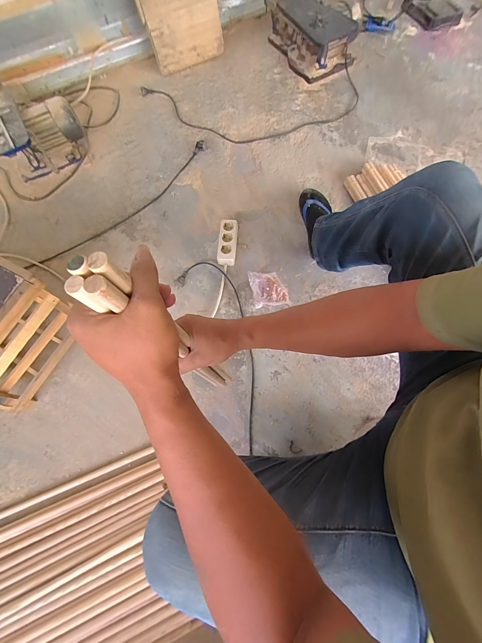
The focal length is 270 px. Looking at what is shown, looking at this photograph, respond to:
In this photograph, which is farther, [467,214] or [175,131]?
[175,131]

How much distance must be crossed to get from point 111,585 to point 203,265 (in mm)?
847

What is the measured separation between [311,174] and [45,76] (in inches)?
51.39

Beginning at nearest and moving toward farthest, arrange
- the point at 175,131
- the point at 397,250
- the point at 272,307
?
the point at 397,250 → the point at 272,307 → the point at 175,131

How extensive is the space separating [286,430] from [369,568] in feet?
1.425

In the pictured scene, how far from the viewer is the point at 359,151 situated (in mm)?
1019

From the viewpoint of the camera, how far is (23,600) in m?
0.576

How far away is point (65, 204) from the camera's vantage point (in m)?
1.038

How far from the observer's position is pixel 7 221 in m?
1.039

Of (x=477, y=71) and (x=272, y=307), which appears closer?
(x=272, y=307)

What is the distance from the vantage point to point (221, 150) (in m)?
1.105

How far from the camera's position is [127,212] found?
1016mm

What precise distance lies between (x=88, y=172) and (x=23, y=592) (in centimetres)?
132.3

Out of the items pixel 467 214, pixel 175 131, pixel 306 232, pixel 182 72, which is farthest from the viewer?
pixel 182 72

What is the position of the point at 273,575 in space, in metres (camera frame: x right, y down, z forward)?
(0.026, 0.203, 0.215)

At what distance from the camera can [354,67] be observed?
1.225 m

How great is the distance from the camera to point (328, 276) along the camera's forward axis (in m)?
0.864

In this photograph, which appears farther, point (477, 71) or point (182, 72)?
point (182, 72)

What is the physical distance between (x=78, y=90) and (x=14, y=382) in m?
1.415

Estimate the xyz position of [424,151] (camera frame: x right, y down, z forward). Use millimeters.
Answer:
(666, -614, 973)

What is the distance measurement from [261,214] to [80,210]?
69.1 centimetres

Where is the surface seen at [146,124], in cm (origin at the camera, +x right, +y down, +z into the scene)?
(-42.1, -87.1, 119.1)

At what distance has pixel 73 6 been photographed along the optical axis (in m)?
1.137
